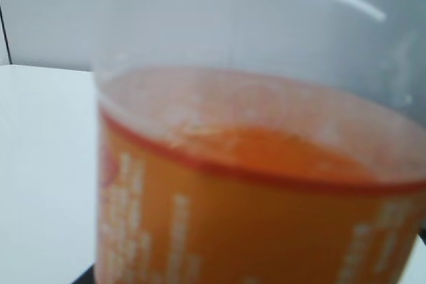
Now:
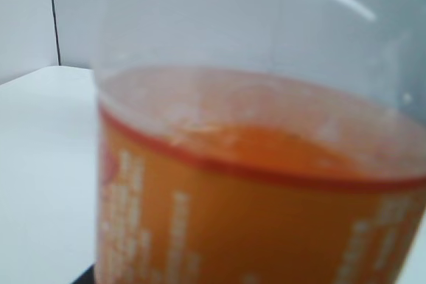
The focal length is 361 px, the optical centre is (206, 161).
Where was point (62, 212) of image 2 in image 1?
[38, 226]
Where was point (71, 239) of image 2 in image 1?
[51, 253]
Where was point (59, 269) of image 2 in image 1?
out of view
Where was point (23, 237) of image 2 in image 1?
[1, 255]
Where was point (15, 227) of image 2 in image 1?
out of view
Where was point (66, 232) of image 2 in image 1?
[45, 247]
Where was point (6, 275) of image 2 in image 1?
out of view
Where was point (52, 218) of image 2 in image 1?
[29, 233]
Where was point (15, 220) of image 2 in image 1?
out of view
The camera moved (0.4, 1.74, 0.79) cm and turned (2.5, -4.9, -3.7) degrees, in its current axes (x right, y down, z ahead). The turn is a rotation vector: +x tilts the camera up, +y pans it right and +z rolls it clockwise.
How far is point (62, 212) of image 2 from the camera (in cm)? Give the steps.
Match in image 1: (38, 226)
Lens distortion: small
With the camera's turn undone = (38, 226) rotated by (-2.5, 4.9, 3.7) degrees = (69, 230)
Disparity in y = 230 - 212 = 18 px
Pixels from centre = 230 - 161 = 69 px
Depth = (focal length · move down - pixels from centre · move ahead) / disparity = (361 · 1.74 - 69 · 0.79) / 18 = (628.14 - 54.51) / 18 = 573.63 / 18 = 31.9 cm
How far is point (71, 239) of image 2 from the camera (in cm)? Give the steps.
Match in image 1: (51, 253)
Lens distortion: small
With the camera's turn undone = (51, 253) rotated by (-2.5, 4.9, 3.7) degrees = (79, 258)
Disparity in y = 258 - 239 = 19 px
Pixels from centre = 258 - 161 = 97 px
Depth = (focal length · move down - pixels from centre · move ahead) / disparity = (361 · 1.74 - 97 · 0.79) / 19 = (628.14 - 76.63) / 19 = 551.51 / 19 = 29.0 cm
